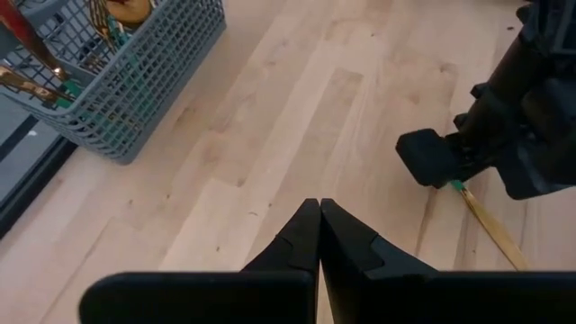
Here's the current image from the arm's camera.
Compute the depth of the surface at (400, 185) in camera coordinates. approx. 393 millimetres
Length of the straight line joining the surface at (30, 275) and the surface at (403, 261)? approx. 458 millimetres
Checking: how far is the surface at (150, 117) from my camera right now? approx. 417 millimetres
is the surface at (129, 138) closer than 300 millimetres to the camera no
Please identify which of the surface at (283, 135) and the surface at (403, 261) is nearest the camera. the surface at (403, 261)
